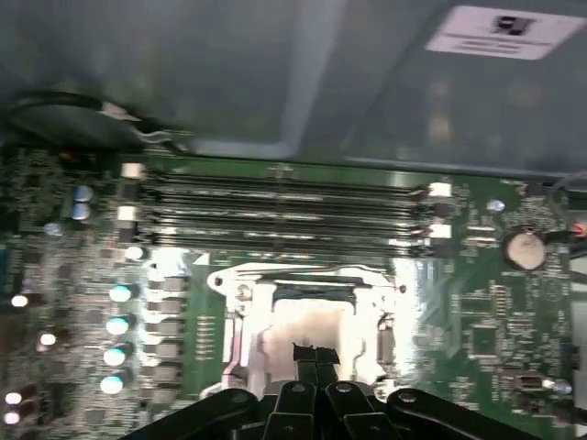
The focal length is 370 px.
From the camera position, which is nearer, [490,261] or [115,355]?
[115,355]

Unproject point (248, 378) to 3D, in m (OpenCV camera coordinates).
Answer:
(-0.021, 0.074, 0.175)

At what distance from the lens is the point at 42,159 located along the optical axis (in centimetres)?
18.4

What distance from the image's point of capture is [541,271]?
0.655 feet

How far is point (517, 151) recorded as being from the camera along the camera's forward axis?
17.0cm

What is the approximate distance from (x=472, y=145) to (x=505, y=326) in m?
0.102

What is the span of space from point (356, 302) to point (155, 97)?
13.0 centimetres

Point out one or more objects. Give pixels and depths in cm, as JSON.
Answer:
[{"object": "cpu", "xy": [307, 324], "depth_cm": 17.8}]

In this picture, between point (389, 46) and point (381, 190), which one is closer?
point (389, 46)

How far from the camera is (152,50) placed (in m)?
0.108

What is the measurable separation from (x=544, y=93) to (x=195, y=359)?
18.0 centimetres

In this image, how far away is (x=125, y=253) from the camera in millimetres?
182

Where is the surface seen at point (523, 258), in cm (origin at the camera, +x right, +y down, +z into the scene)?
(12.4, 1.8, 19.3)

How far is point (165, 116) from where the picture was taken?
0.155 m

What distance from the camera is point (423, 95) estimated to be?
12.0 cm

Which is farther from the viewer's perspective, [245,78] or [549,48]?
[245,78]

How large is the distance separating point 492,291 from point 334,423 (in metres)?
0.137

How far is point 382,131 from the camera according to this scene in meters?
0.152
